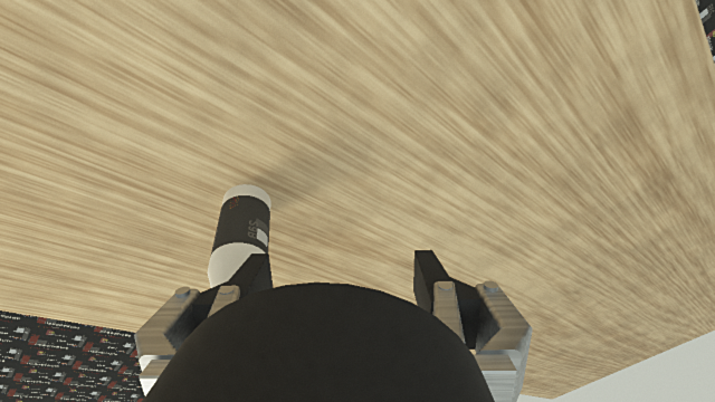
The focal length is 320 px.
Identify the one closer to the camera: pixel (202, 142) or pixel (89, 360).
Answer:
Pretty sure it's pixel (202, 142).
The bottle at pixel (239, 231) to pixel (276, 93), how far?
Answer:
About 108 mm apart.
pixel (19, 64) or pixel (558, 120) nearer to camera
Answer:
Pixel (19, 64), by the look of it.
Could you estimate how far the bottle at pixel (239, 231) is from the camera?
Answer:
That's 245 mm.
